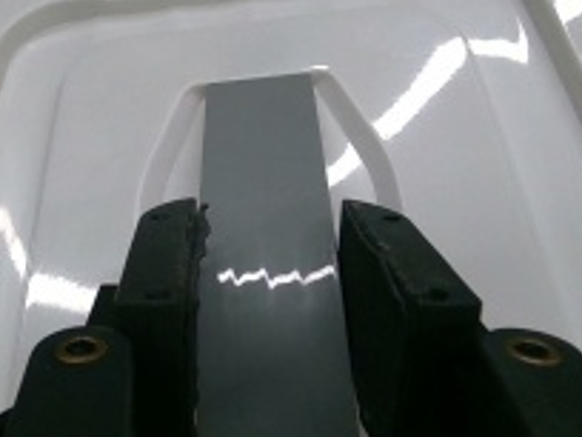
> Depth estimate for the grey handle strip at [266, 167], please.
Somewhere near 11 centimeters.
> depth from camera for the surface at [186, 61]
It's about 15 centimeters away.
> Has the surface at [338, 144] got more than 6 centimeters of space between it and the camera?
Yes
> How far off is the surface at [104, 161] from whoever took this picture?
Roughly 13 centimeters from the viewpoint.
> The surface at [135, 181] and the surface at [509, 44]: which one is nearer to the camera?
The nearer one is the surface at [135, 181].
